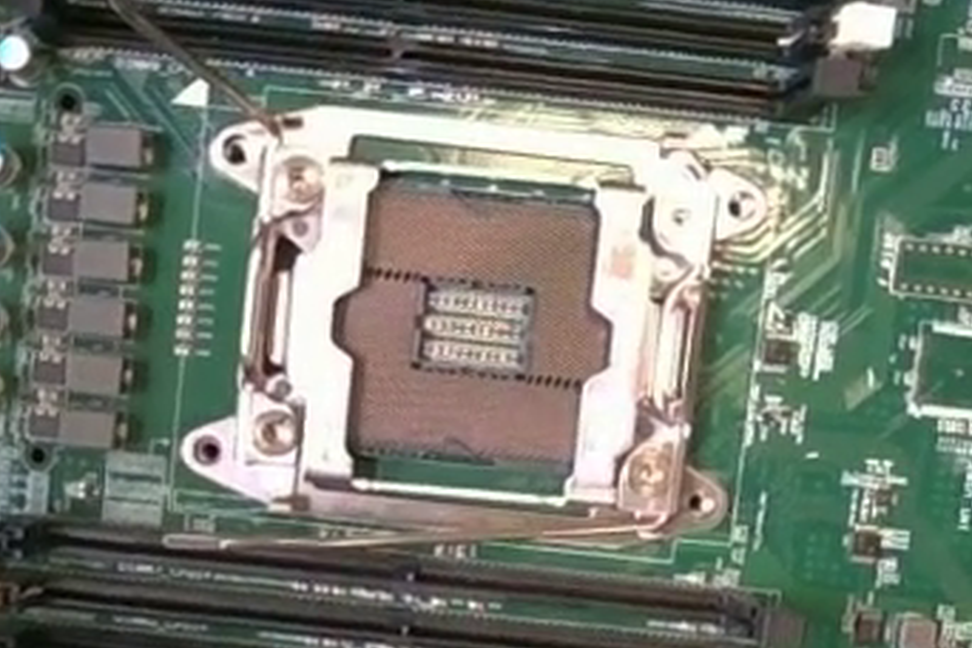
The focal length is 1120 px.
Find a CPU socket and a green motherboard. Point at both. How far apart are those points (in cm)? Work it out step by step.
CPU socket: at (473, 308), depth ≈ 20.9 cm
Green motherboard: at (953, 322), depth ≈ 21.0 cm
Offset in the image plane ≈ 9.1 cm
Depth offset = 21.0 - 20.9 = 0.1 cm
Total distance = sqrt(offset in the image plane^2 + depth offset^2) = sqrt(9.1^2 + 0.1^2) = 9.1 cm
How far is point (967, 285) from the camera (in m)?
0.209
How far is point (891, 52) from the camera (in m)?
0.206
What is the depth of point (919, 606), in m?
0.215
